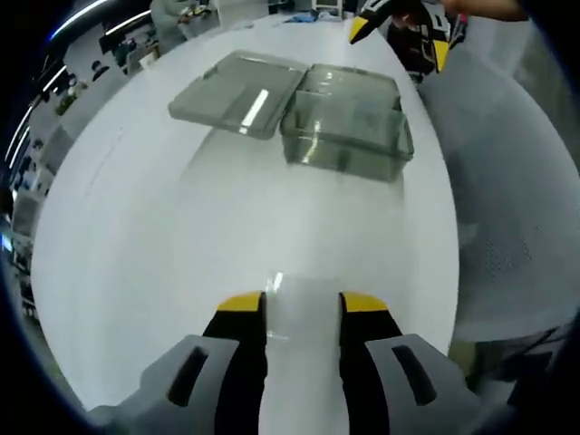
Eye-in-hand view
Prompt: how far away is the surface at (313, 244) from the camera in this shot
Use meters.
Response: 0.155m.

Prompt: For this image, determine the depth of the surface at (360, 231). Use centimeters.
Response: 15.8cm.

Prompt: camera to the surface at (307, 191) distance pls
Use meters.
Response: 0.176m.

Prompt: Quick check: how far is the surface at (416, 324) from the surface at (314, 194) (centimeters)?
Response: 15.1cm.

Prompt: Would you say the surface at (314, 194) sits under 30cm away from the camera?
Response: Yes.

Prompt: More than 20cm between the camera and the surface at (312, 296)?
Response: No.

